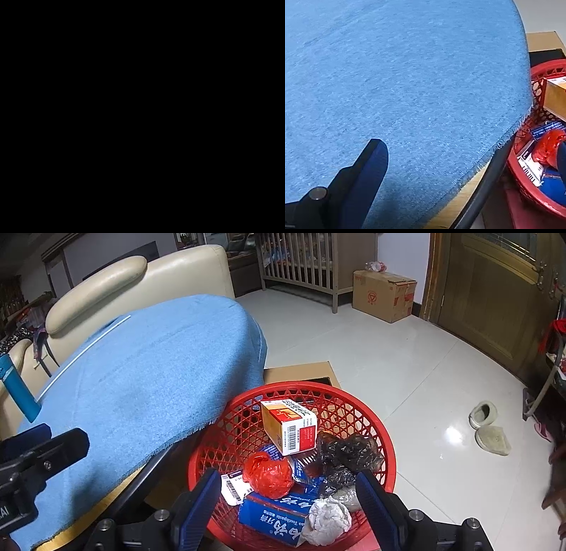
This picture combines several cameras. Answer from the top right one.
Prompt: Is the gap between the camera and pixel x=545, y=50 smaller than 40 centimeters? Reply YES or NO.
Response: NO

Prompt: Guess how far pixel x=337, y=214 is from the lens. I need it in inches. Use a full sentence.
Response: The distance between the lens and pixel x=337, y=214 is 3.0 inches.

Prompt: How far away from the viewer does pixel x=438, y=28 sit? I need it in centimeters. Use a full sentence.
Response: Seen from the camera, pixel x=438, y=28 lies at a depth of 31.4 centimeters.

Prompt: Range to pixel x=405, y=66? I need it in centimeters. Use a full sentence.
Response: In this image, the depth of pixel x=405, y=66 is roughly 28.2 centimeters.

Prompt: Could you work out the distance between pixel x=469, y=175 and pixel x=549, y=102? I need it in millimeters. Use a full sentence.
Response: A straight line from pixel x=469, y=175 to pixel x=549, y=102 would be 186 millimeters long.

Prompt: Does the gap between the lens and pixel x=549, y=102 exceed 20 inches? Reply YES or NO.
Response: NO

